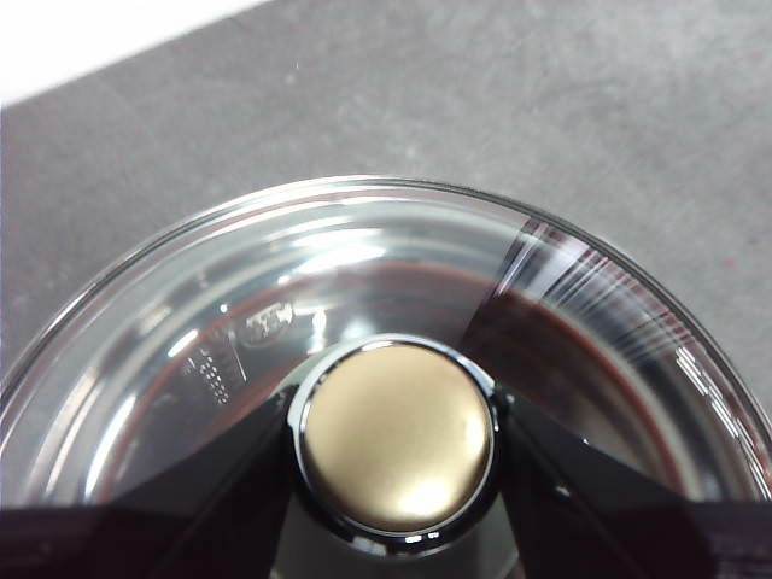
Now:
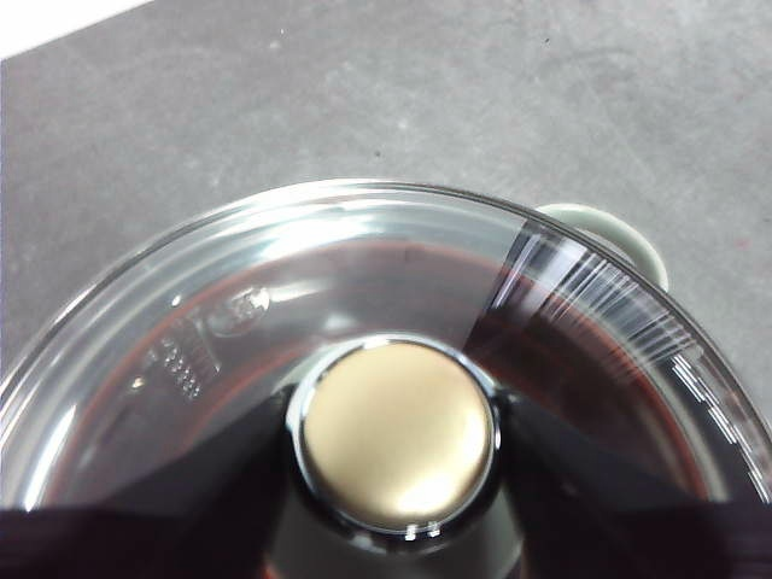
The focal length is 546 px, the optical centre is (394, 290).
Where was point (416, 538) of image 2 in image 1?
moved
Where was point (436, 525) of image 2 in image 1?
moved
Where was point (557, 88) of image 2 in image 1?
[555, 118]
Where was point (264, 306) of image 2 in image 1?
[288, 320]
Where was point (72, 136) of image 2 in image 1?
[104, 164]
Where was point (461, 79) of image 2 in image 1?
[464, 110]
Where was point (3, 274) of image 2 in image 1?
[40, 291]
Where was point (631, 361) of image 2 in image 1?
[612, 363]
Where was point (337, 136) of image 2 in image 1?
[349, 164]
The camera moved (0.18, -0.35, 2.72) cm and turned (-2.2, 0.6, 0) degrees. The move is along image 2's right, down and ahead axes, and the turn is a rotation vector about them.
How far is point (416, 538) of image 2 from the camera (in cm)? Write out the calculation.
Same point in image 1: it moved, so can't triangulate
Estimated depth ≈ 9.8 cm
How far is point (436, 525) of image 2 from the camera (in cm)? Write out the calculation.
Same point in image 1: it moved, so can't triangulate
Estimated depth ≈ 9.8 cm
